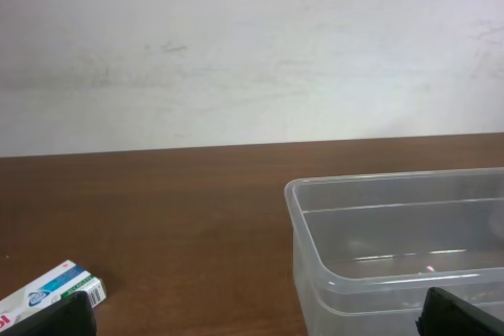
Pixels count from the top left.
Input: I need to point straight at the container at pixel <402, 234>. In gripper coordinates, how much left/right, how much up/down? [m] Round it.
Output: right by 0.15; down by 0.12
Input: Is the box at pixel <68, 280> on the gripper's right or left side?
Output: left
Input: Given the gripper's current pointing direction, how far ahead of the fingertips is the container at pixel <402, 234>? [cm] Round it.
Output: 22
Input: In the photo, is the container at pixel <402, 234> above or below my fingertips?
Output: above
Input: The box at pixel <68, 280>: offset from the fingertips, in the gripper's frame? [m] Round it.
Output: left by 0.17; down by 0.13; forward by 0.16
